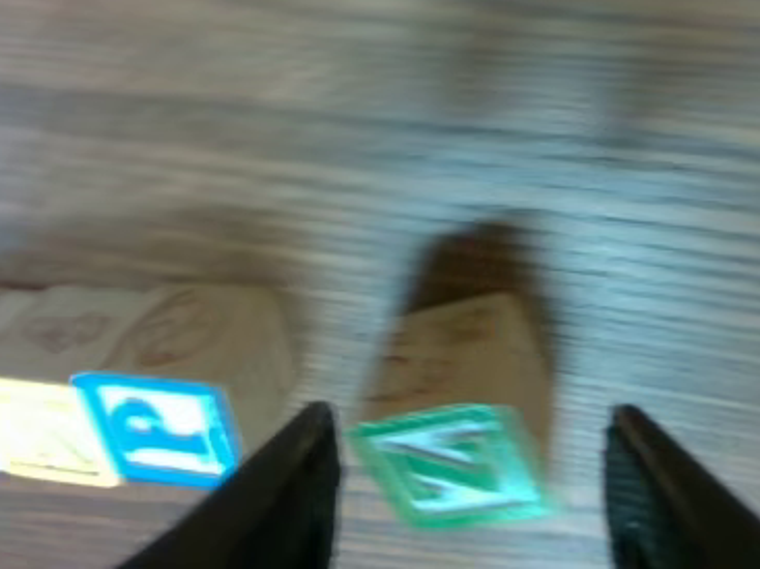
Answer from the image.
[request] If this image had been mistakenly mirrored left-to-right, on which side of the green-faced block seen at (448, 456) would the yellow block seen at (34, 414) appear, left or right?
[reply] right
[request] Poking the yellow block seen at (34, 414) so it moves away from the image's vertical centre line: right or left side?
[reply] right
